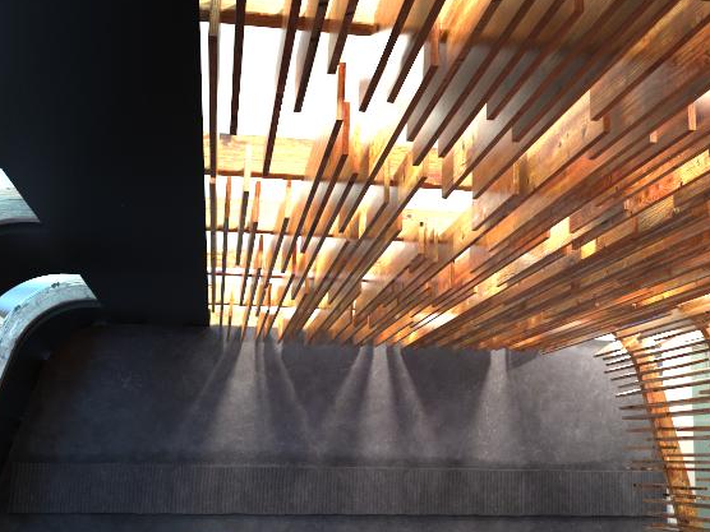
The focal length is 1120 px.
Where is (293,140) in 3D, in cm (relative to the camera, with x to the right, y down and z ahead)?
(-29, -59, 525)

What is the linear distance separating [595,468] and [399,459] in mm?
2056

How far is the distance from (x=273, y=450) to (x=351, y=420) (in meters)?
0.81

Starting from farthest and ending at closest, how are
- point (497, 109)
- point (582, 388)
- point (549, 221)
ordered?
1. point (582, 388)
2. point (549, 221)
3. point (497, 109)

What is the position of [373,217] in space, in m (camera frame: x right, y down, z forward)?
(0.09, -0.23, 5.30)

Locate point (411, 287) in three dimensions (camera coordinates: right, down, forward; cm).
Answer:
(39, 14, 757)

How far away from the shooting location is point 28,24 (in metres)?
3.36

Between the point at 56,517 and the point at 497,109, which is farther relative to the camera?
the point at 56,517

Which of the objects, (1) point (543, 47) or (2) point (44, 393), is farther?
(2) point (44, 393)

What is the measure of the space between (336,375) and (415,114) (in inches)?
308

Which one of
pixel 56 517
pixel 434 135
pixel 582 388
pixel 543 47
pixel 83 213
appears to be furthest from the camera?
pixel 582 388

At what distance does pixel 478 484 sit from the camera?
1141 centimetres

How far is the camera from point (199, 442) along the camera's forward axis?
11192 millimetres

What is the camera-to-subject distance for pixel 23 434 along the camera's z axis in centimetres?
1102

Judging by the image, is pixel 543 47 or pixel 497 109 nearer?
pixel 543 47

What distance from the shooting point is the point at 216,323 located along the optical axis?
11390 mm

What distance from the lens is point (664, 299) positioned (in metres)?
7.61

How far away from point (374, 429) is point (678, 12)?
8.81 meters

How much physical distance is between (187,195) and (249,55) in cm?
83

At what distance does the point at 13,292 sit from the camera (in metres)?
12.9

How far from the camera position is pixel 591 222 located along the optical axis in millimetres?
5336

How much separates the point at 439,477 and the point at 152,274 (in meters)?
4.59

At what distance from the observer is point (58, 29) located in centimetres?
339
